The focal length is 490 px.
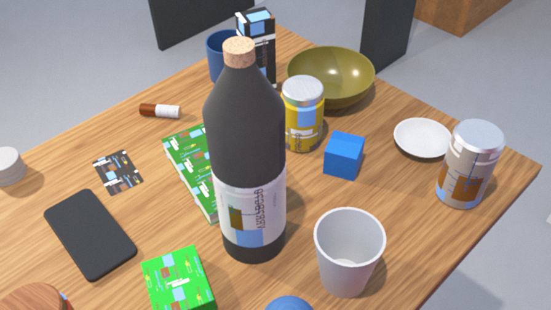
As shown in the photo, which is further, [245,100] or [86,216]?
[86,216]

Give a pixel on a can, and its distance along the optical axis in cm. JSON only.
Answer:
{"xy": [469, 163], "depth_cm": 64.5}

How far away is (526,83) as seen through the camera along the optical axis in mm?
2284

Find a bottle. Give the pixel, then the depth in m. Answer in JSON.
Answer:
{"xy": [247, 155], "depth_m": 0.507}

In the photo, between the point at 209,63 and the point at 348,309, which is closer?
the point at 348,309

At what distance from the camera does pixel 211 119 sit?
49.6 cm

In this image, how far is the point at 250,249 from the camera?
62.9 cm

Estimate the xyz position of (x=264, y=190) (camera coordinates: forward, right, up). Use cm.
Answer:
(55.3, -1.3, -4.0)

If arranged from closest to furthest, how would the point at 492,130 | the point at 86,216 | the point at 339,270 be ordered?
the point at 339,270 → the point at 492,130 → the point at 86,216

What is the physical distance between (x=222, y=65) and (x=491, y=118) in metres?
1.602

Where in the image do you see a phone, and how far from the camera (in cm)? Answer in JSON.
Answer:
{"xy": [90, 234], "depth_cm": 68.3}

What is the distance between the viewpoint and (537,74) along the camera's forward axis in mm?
2331

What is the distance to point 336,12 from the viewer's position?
2755 millimetres

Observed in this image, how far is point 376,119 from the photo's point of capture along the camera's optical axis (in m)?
0.852

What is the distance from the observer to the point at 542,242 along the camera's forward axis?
167.6 cm

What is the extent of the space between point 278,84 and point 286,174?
0.228 m

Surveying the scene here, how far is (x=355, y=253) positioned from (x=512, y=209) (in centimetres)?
136.5

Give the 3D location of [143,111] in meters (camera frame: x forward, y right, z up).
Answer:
(0.854, -0.228, 0.076)

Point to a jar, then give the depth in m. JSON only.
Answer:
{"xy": [303, 112], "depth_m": 0.731}

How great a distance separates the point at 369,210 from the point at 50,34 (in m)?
2.460

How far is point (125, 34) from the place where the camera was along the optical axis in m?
2.637
